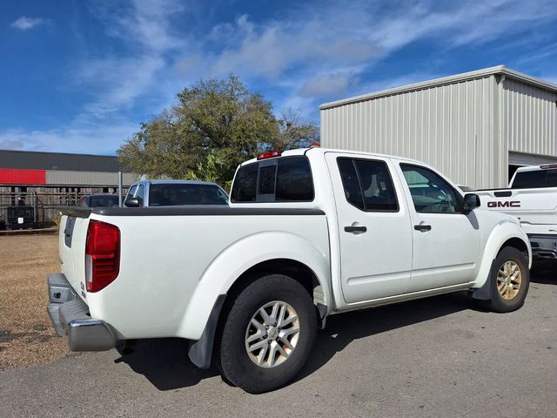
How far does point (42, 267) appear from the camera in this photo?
9695 millimetres

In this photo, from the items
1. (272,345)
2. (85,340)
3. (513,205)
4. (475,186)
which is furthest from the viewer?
(475,186)

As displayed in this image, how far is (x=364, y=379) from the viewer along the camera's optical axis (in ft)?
12.8

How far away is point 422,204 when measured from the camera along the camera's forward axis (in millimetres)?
4961

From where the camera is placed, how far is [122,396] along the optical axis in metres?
3.62

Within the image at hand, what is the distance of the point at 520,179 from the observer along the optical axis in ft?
32.1

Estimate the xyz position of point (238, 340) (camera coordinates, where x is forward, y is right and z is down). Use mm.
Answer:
(3469, -303, 988)

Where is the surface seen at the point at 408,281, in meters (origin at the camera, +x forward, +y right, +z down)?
(4.67, 1.31, 0.73)

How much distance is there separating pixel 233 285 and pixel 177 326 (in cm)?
53

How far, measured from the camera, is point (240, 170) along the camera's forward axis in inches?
224

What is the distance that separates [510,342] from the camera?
4789mm

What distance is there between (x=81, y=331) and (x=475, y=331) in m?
4.14

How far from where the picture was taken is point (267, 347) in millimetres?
3666

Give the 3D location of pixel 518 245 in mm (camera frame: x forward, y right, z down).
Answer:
(6137, 3179, 479)

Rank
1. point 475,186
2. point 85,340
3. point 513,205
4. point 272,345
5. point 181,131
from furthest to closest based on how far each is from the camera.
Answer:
point 181,131 → point 475,186 → point 513,205 → point 272,345 → point 85,340

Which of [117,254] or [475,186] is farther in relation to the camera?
[475,186]

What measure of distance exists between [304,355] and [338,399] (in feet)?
1.49

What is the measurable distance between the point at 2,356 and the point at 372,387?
352 cm

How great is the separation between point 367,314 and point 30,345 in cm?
387

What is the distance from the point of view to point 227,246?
136 inches

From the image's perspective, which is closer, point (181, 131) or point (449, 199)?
point (449, 199)

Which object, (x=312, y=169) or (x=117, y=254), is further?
(x=312, y=169)

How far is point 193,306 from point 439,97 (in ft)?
40.4
